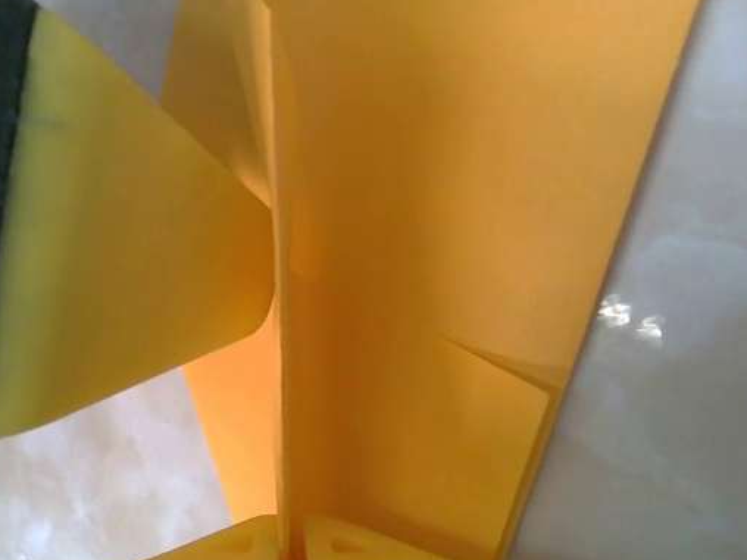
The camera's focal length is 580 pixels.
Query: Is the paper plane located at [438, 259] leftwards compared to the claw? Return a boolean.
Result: false
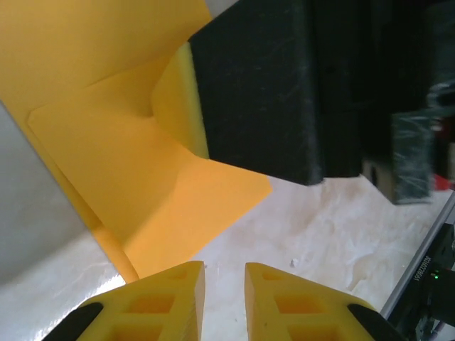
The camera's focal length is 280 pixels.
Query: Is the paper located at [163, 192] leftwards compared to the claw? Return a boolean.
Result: true
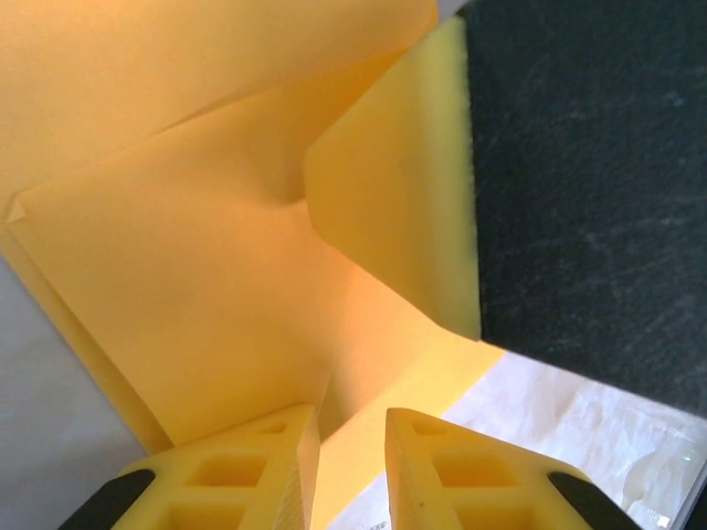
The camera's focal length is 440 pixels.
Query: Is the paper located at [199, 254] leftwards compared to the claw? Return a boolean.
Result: true
